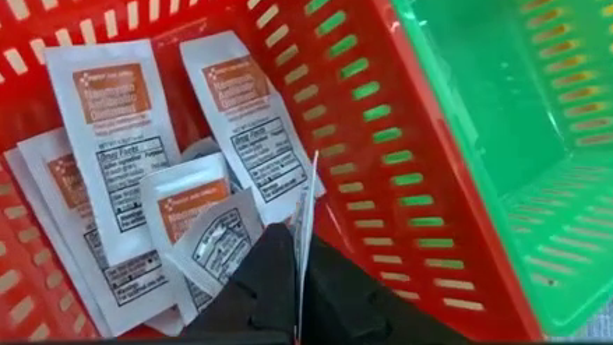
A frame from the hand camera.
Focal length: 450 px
**How far does the camera sit from point (253, 240) (centimetres)? No need to be exact.**
14 centimetres

**Estimate the distance from the camera to point (261, 162). Give it in centimetres. No need to be exact.**
15 centimetres

**what is the distance from camera to point (588, 199) minus the distance to point (90, 192)
Give it in centimetres. No need to be exact.**
6 centimetres

**Compute the depth of point (341, 201) in camera coordinates. Give it in centimetres. No need to be exact.**
16 centimetres

**How far off is point (469, 284) from whoever took this picture (centimetres)? No need to be exact.**
13 centimetres

**From the viewpoint of this shot, is point (402, 87) under 20 centimetres away?**
Yes

**Estimate, in the real 3D scene, the distance from point (402, 87) to point (469, 284). Give it in centimetres. No need to be exact.**
6 centimetres

